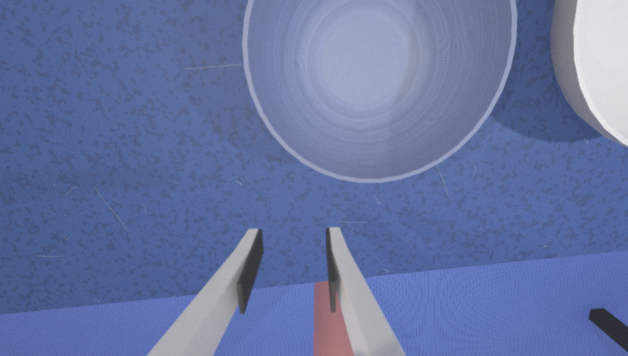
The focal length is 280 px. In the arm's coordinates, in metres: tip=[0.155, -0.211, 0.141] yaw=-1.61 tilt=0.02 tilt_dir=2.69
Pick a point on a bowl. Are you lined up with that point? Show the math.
Bowl: at (376, 78)
Spot straight below the gripper: (304, 168)
Gap right in the picture ≈ 0.061 m
Gap up in the picture ≈ 0.076 m
Picture right, in the arm's axes = (cos(yaw), sin(yaw)) = (cos(-1.61), sin(-1.61)) = (-0.039, -0.999)
Picture up, in the arm's axes = (-sin(yaw), cos(yaw)) = (0.999, -0.039)
Move = gap right × picture right + gap up × picture up = 0.061 × (-0.039, -0.999) + 0.076 × (0.999, -0.039) = (0.074, -0.064) m
Goal = tip + move = (0.155, -0.211) + (0.074, -0.064) = (0.229, -0.275) m
Length of the move = √(0.074² + (-0.064)²) = 0.098 m
Lined up (within 0.02 m)? 0.098 ≥ 0.02, so no
